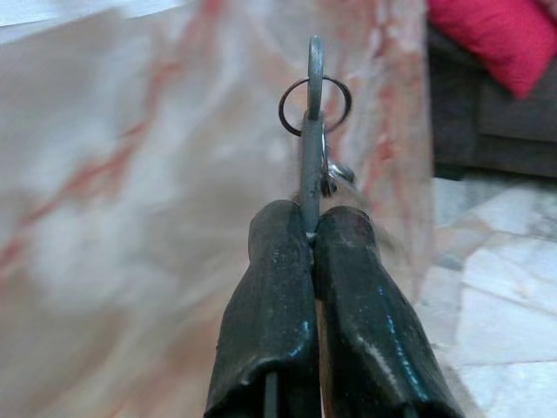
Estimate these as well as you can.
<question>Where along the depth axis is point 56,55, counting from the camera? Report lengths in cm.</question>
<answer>~14.4 centimetres.</answer>
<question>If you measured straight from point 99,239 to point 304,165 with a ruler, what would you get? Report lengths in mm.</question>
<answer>~125 millimetres.</answer>
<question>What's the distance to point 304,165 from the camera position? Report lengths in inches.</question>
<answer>~3.6 inches.</answer>
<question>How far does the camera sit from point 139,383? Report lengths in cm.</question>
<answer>~20.2 centimetres.</answer>
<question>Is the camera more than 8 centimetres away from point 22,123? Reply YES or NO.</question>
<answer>YES.</answer>
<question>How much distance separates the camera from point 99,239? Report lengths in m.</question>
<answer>~0.170 metres.</answer>
